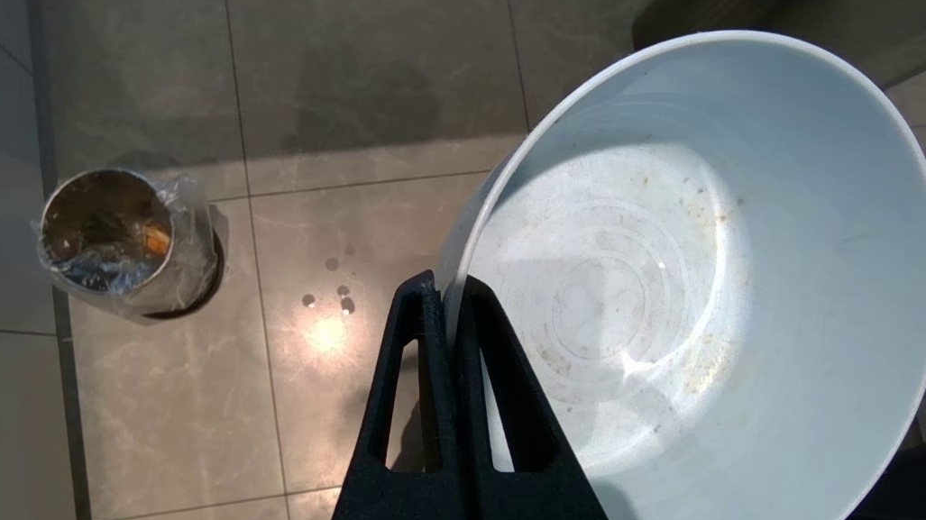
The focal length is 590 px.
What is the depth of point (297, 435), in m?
1.155
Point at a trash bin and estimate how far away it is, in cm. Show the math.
Pixel: (118, 242)
Edges: (119, 313), (140, 174)
Size in pixels = sqrt((140 - 119)^2 + (313 - 174)^2) = 141 px
True size: about 21.2 cm
Distance = focal length * true size / size in pixels = 590 * 21.2 / 141 = 88.7 cm
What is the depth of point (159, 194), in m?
0.845
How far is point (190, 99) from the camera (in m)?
1.162
